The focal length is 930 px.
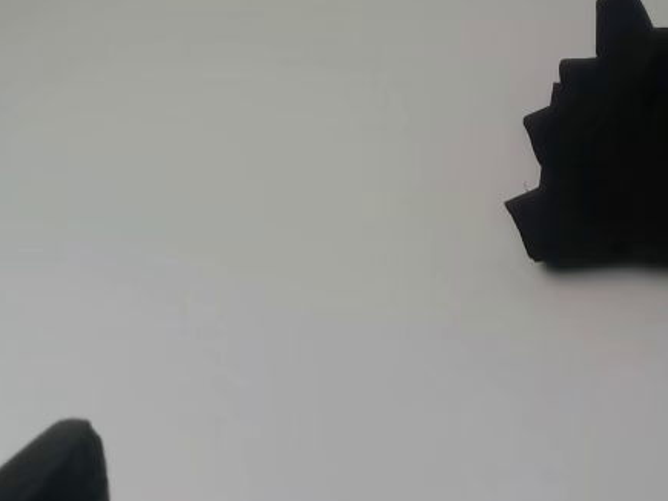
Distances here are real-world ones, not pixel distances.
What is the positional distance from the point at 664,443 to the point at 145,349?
0.235 meters

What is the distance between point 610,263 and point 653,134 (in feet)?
0.231

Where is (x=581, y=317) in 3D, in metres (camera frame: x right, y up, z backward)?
(0.119, -0.032, -0.447)

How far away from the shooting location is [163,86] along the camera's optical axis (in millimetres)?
534

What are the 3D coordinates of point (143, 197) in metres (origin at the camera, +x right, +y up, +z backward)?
(-0.098, 0.027, -0.485)

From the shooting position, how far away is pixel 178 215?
478 millimetres

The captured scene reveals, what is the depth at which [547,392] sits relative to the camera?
422 millimetres

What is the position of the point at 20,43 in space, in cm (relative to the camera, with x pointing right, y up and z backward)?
(-18.2, 12.1, -55.2)

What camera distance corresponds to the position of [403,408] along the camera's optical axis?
1.364 ft

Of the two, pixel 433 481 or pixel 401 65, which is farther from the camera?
pixel 401 65

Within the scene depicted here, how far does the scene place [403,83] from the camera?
54.2 centimetres

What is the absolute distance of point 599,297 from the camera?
45.4cm

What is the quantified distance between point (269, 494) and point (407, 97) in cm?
24.9

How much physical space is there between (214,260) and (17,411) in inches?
4.41

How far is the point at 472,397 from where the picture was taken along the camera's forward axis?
0.420 meters

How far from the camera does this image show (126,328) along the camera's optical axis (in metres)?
0.437

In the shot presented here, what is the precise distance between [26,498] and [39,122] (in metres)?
0.456

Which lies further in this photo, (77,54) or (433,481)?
(77,54)

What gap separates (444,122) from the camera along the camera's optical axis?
1.723 feet

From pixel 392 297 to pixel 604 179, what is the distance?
122 mm
